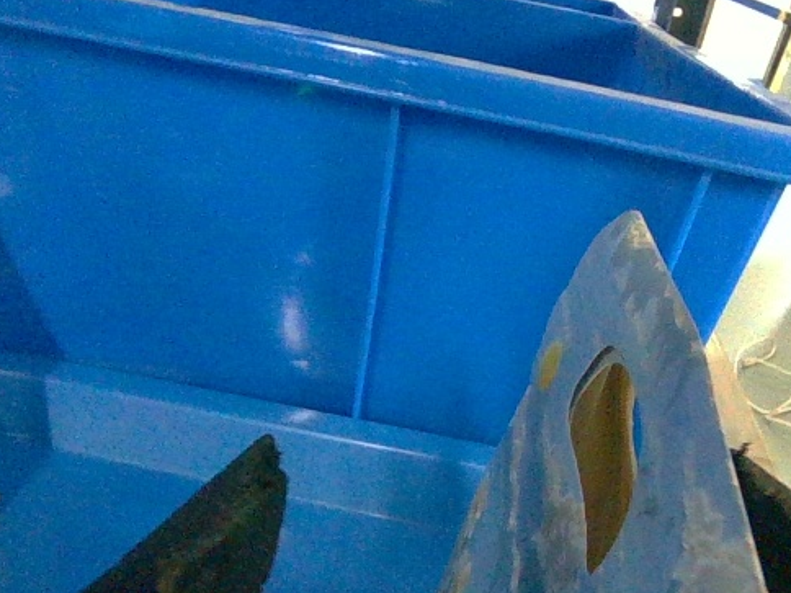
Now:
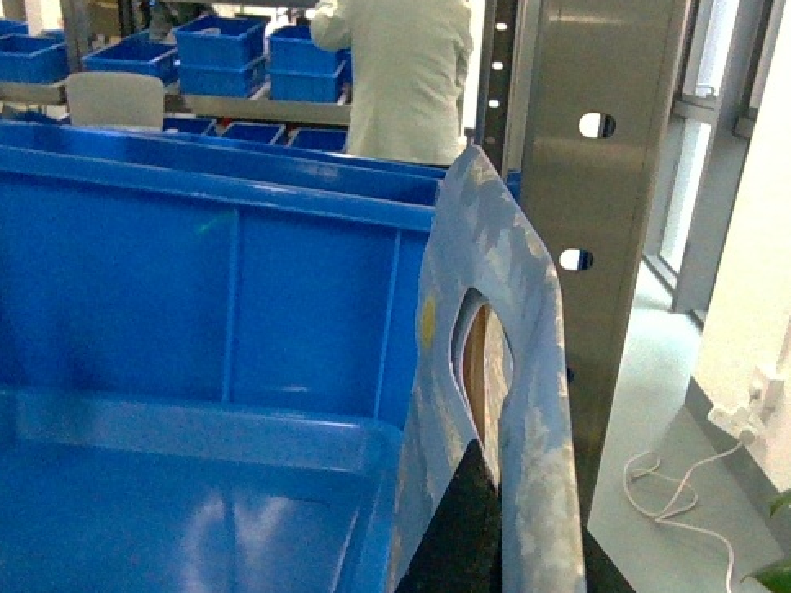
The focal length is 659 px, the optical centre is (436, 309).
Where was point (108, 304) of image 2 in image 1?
[174, 261]
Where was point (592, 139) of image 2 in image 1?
out of view
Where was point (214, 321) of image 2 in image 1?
[350, 301]
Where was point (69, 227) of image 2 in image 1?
[99, 129]
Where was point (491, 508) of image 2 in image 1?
on the gripper
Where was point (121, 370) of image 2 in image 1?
[199, 358]
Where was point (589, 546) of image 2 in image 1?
on the gripper
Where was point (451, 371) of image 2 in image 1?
moved
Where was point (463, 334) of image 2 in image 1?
moved
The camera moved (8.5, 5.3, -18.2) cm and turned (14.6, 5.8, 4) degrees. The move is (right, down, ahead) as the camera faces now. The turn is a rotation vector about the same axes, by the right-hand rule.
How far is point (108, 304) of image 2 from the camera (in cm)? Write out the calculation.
In image 1: (174, 261)
Lens distortion: small
Without the rotation = (174, 261) rotated by (-14.6, -5.8, -4) degrees = (90, 454)
Disparity in y = 454 - 304 = 150 px
Pixels from centre = 454 - 309 = 145 px
Depth = (focal length · move down - pixels from centre · move ahead) / disparity = (659 · 5.3 - 145 · (-18.2)) / 150 = (3492.7 - (-2639)) / 150 = 6131.7 / 150 = 40.9 cm
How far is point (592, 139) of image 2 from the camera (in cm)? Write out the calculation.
In image 1: out of view, so can't triangulate
Depth ≈ 23.6 cm
